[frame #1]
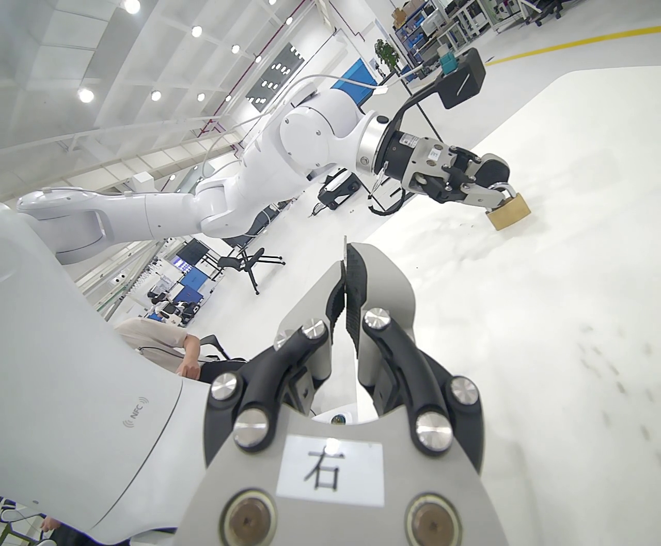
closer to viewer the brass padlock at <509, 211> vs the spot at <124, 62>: the brass padlock at <509, 211>
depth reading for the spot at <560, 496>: 0.13m
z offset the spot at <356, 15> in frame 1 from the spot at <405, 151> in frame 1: 4.53m
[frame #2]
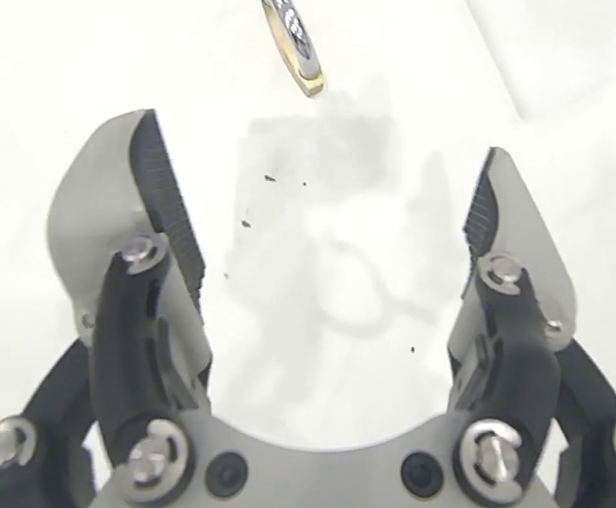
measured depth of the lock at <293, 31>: 0.14m
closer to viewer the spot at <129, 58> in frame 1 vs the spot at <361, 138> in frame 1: the spot at <361, 138> in frame 1
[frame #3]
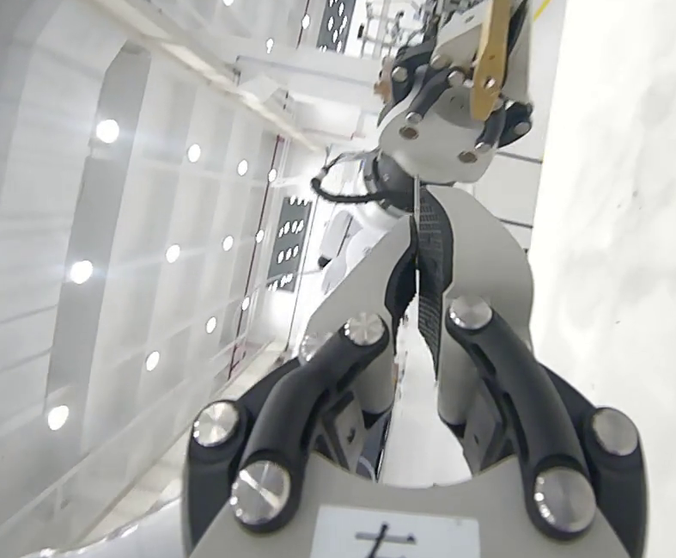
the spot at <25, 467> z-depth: 4.03m
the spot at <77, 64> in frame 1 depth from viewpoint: 2.63m
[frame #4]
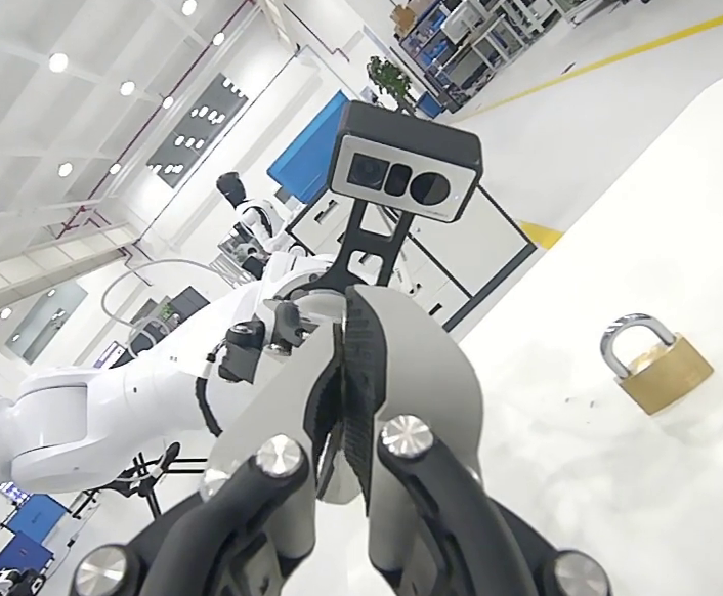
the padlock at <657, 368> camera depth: 0.29m
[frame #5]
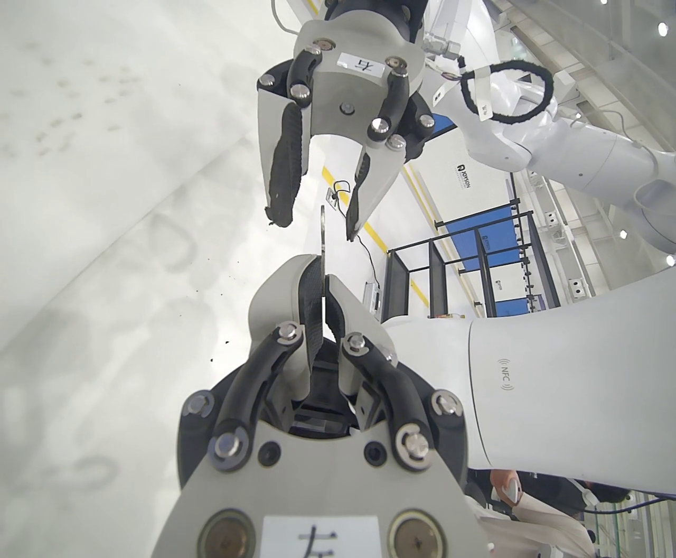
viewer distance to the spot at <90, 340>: 0.15m
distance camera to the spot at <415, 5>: 0.13m
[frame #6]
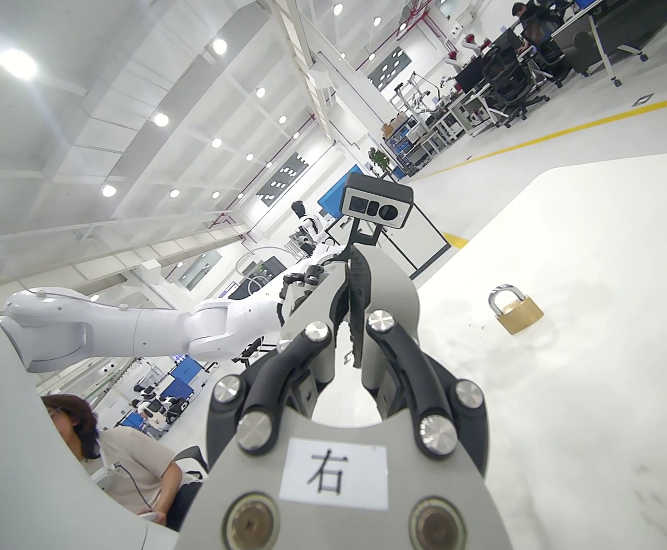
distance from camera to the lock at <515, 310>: 0.29m
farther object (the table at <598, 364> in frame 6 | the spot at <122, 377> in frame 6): the spot at <122, 377> in frame 6
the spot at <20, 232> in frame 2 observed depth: 0.22m
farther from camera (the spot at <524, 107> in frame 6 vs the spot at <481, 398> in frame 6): the spot at <524, 107> in frame 6
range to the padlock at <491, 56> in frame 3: 0.15m
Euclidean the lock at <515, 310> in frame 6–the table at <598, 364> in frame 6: 0.10m
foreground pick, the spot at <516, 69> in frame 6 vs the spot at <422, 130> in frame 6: the spot at <516, 69> in frame 6
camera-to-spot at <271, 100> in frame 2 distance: 0.20m
